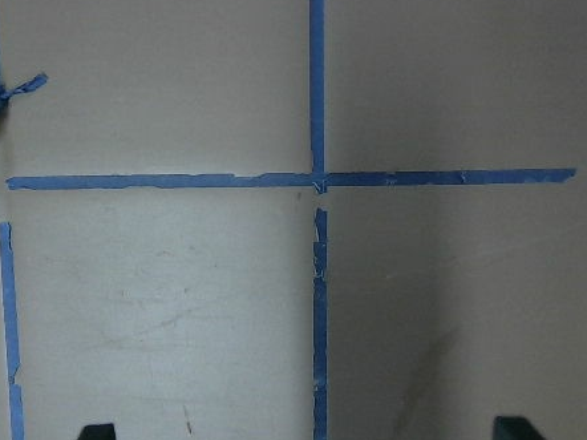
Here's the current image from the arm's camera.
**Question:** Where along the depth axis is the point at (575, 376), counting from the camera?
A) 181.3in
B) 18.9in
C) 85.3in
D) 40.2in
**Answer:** B

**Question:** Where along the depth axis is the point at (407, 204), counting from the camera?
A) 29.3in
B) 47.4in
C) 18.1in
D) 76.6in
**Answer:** C

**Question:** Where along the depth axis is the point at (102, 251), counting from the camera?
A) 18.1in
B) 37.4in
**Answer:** A

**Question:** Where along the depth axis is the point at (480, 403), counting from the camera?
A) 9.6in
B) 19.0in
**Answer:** B

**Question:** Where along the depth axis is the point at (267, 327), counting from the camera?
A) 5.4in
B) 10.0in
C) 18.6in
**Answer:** C

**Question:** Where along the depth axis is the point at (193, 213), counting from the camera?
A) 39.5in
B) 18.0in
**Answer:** B

